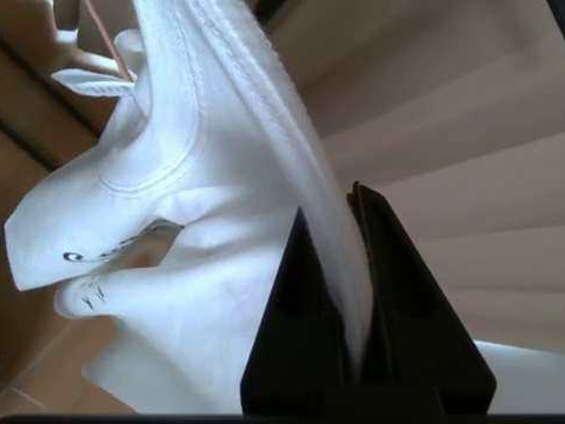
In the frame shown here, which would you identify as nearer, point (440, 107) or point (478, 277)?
point (440, 107)

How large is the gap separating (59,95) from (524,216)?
1.218 metres

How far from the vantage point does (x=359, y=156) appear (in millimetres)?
851

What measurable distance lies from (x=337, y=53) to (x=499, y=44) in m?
0.284

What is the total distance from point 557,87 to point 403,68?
0.779 ft

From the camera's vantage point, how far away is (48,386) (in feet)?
3.372

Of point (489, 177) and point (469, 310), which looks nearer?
point (489, 177)

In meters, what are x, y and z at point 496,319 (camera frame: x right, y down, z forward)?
(0.563, 0.284, 0.958)

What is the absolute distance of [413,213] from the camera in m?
0.876

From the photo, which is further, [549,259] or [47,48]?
[47,48]

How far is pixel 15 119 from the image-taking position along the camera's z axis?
1.062 metres

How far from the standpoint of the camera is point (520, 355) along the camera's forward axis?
37.54 inches

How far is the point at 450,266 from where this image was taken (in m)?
0.926

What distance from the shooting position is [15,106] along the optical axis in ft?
3.494

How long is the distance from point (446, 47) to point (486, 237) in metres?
0.422

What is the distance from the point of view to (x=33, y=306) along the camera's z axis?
1038 mm

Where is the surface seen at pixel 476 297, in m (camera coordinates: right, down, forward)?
(0.500, 0.221, 0.944)

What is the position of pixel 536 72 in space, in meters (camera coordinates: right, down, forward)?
(0.358, -0.197, 0.508)

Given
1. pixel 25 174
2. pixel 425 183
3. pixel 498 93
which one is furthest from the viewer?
pixel 25 174

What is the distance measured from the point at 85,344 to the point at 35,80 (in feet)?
2.425

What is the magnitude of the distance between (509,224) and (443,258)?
0.733 feet

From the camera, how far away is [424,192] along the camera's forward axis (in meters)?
0.810

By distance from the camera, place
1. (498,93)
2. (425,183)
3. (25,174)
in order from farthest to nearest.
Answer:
(25,174)
(425,183)
(498,93)
